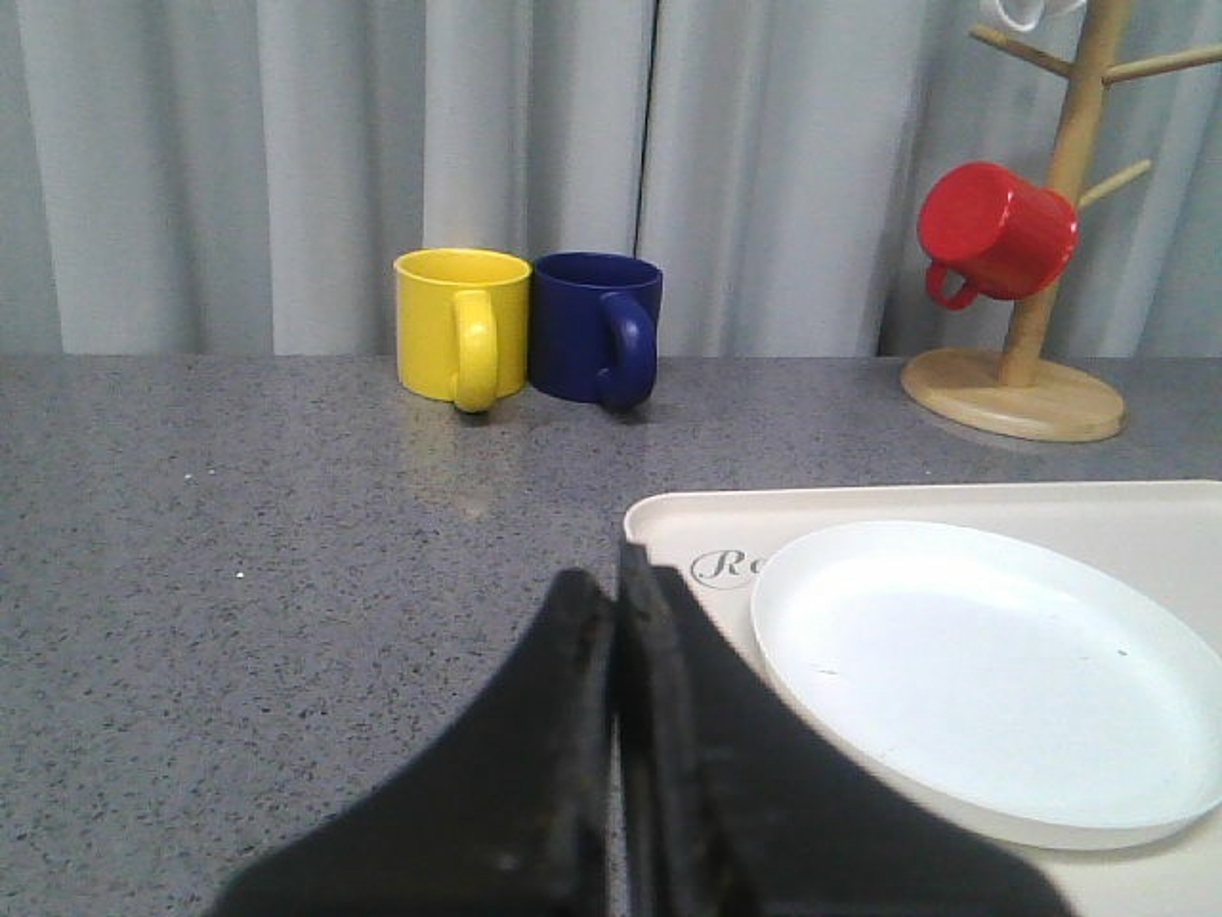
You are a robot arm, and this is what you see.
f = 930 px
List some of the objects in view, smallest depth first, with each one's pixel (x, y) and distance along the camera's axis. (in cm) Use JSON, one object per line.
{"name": "white plate", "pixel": [1020, 692], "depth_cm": 37.7}
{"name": "white tray", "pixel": [1161, 539], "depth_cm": 50.0}
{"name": "red mug", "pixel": [1009, 237], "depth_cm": 55.6}
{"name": "yellow mug", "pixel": [463, 314], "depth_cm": 56.6}
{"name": "dark blue mug", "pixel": [592, 325], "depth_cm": 59.9}
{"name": "wooden mug tree", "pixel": [1016, 392], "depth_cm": 65.8}

